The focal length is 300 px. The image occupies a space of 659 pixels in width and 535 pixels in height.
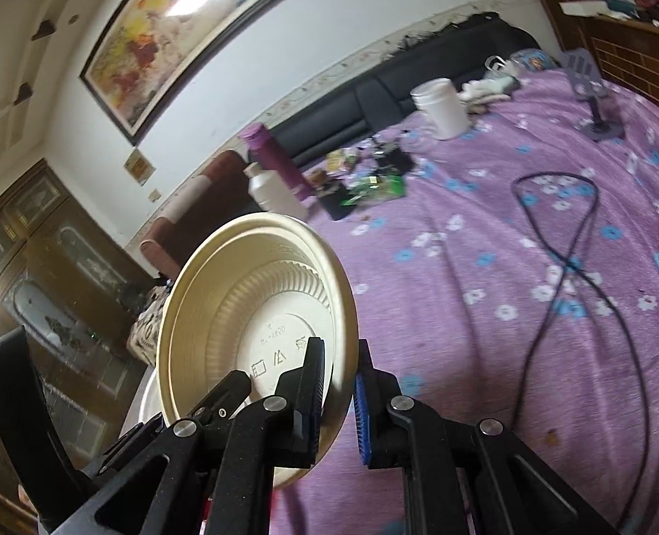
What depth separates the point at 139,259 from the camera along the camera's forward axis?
2.970 meters

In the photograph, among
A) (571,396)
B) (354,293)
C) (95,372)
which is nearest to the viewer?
(571,396)

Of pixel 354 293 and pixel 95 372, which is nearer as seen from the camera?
pixel 354 293

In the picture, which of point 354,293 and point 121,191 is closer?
point 354,293

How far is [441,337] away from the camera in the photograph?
253mm

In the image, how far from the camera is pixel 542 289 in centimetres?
21.6

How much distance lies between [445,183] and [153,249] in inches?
54.33

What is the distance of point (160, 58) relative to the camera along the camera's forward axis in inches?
56.89

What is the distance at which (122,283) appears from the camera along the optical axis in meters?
2.761

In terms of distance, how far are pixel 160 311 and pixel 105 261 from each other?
1.359 metres

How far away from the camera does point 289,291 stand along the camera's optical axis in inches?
6.86

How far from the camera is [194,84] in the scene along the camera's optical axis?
5.263 feet

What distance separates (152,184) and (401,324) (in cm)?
271.9

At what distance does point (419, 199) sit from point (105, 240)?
3549mm

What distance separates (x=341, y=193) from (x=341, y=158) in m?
0.201

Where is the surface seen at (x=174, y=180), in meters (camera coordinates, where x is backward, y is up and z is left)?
(-2.217, 0.746, 1.333)

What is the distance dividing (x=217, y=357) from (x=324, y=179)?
0.393m

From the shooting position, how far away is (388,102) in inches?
52.04

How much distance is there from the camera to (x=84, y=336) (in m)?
2.177

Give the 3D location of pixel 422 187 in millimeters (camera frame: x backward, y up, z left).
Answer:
(-425, 123, -143)

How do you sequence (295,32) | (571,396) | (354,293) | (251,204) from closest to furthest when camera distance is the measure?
1. (571,396)
2. (354,293)
3. (295,32)
4. (251,204)

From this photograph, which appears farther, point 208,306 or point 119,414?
point 119,414

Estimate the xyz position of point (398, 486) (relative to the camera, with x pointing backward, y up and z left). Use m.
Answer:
(-0.175, -0.167, -0.052)
